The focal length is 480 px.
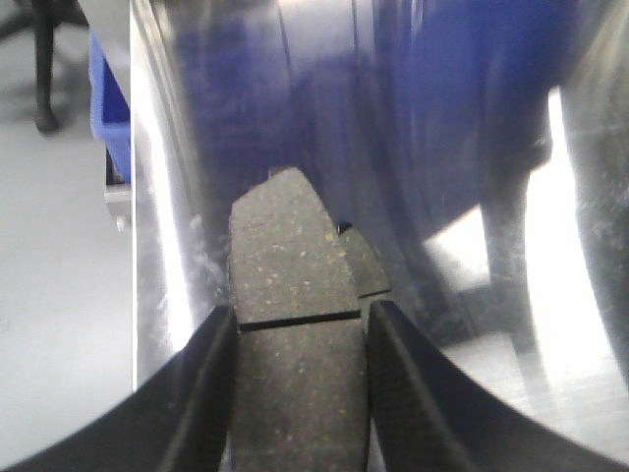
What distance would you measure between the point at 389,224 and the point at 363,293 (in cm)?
6.0

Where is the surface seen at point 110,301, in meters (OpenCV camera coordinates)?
(-0.448, 0.204, 1.145)

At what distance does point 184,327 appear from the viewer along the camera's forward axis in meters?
0.292

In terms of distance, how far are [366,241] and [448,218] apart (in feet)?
0.211

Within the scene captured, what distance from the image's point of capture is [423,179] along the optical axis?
0.353 meters

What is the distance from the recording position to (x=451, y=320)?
300 millimetres

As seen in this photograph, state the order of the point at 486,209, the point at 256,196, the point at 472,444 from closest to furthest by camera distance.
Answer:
1. the point at 472,444
2. the point at 256,196
3. the point at 486,209

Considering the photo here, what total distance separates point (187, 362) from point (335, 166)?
0.919 feet

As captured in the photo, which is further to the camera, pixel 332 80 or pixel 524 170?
pixel 332 80

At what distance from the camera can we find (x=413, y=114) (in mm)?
385

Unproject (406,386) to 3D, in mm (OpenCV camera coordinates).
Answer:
(18, 30, 83)

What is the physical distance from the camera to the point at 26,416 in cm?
102.3

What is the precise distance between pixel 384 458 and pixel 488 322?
0.223 metres

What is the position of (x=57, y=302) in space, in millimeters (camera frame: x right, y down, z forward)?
(-570, 205, 1141)

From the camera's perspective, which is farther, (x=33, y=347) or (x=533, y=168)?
(x=33, y=347)

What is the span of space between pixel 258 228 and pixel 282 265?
0.044 feet

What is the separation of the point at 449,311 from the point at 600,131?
0.203 metres

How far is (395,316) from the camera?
10.6 centimetres

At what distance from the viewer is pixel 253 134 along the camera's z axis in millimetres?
375

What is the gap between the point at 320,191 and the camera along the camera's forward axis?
1.139 ft

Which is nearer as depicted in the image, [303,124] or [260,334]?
[260,334]

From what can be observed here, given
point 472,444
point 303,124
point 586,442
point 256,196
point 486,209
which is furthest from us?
point 303,124

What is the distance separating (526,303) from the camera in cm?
30.6
